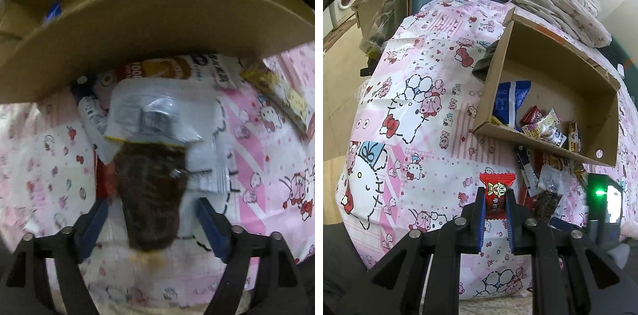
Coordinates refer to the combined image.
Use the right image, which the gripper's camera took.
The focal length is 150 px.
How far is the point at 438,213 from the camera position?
0.198 metres

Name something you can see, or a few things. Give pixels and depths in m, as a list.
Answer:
- cardboard box (603, 116): 0.253 m
- blue packet (510, 102): 0.219 m
- small red candy wrapper (497, 193): 0.111 m
- pink cartoon-print tablecloth (409, 121): 0.215 m

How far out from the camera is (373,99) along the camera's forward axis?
0.217 meters

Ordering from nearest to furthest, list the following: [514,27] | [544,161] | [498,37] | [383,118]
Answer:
1. [514,27]
2. [383,118]
3. [544,161]
4. [498,37]

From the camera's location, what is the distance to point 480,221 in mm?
79

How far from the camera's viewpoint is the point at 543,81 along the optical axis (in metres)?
0.276

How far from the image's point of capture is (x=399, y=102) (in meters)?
0.221

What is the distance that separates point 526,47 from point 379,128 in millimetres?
289

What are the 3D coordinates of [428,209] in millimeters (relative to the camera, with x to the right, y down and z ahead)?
(-75, 73, 197)

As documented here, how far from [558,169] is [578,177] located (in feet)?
0.262

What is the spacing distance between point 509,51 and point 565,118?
0.189 m

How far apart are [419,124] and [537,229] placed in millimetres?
216

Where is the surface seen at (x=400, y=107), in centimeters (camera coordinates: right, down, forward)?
(-13.9, -8.3, 21.9)

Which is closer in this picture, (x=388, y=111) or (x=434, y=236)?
(x=434, y=236)

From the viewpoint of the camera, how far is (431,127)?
0.224 metres

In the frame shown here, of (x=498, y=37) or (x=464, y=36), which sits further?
(x=498, y=37)

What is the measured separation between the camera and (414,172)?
0.661 feet

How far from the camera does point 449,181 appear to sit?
0.699 feet
